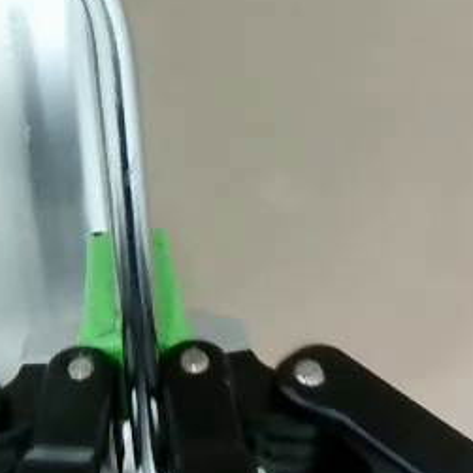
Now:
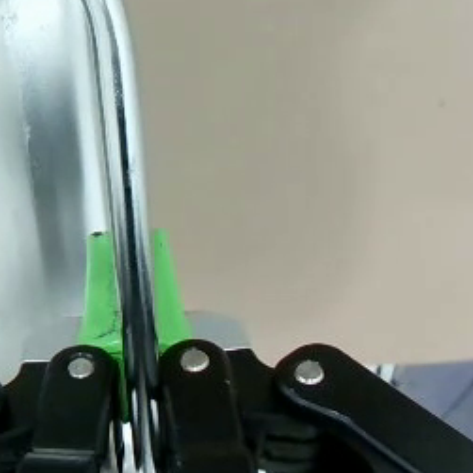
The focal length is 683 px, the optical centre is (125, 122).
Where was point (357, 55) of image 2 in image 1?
[454, 180]
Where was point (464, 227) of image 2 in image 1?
out of view
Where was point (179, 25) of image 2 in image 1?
[257, 131]
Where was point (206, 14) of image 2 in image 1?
[289, 121]
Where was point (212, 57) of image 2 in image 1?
[290, 169]
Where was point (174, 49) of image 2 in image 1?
[249, 157]
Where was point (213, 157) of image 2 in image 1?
[281, 273]
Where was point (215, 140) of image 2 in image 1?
[285, 256]
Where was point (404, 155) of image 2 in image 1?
out of view
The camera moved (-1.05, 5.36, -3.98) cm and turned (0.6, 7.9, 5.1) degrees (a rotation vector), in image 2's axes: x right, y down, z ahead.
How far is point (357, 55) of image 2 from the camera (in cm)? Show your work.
Same point in image 1: (454, 180)
Lens distortion: too large to triangulate
Depth by eye ≈ 34.6 cm
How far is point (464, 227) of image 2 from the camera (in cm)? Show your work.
Same point in image 1: out of view, so can't triangulate
Depth by eye ≈ 37.5 cm
